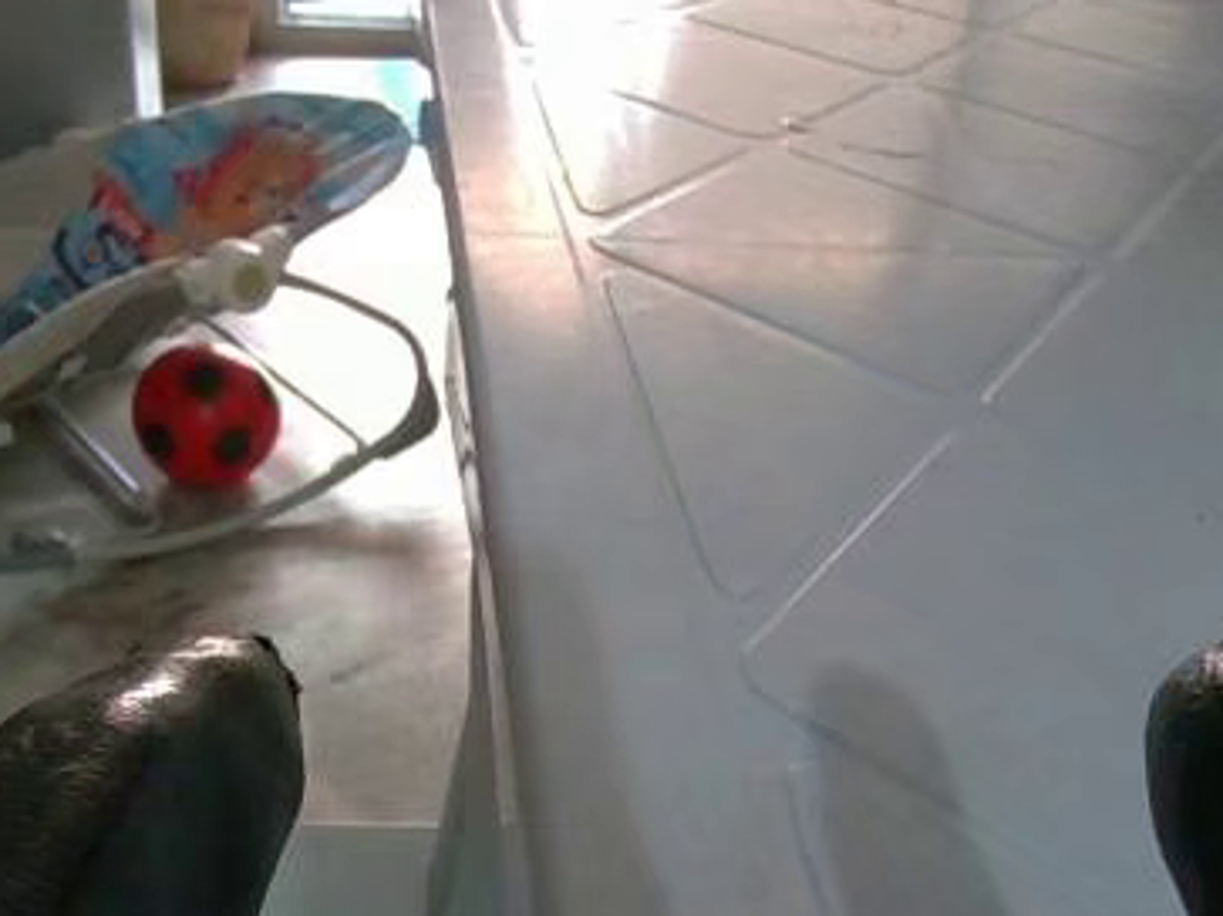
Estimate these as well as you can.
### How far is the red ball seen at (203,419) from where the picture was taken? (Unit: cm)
131 centimeters.

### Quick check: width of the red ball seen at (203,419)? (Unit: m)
0.14 meters.

